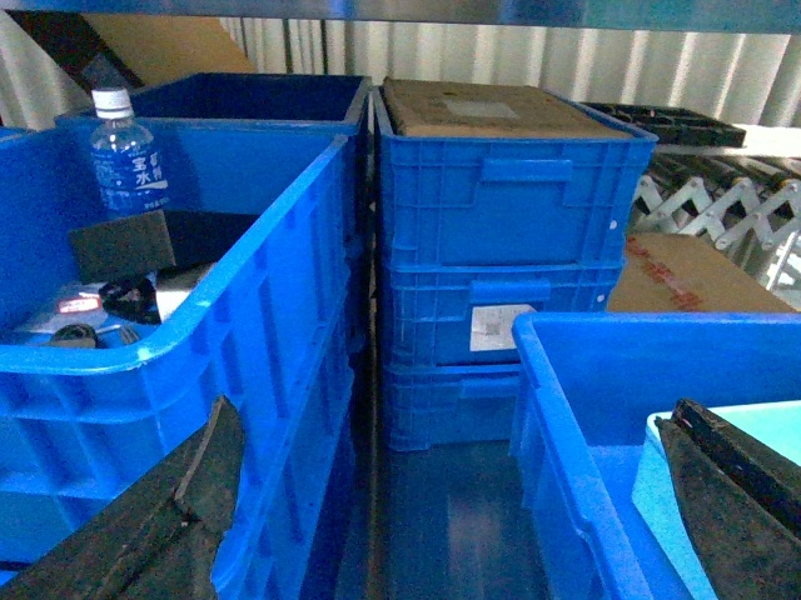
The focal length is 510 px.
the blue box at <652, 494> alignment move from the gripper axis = Right: 8.3 in, down: 12.1 in
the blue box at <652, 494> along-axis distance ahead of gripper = 9.3 in
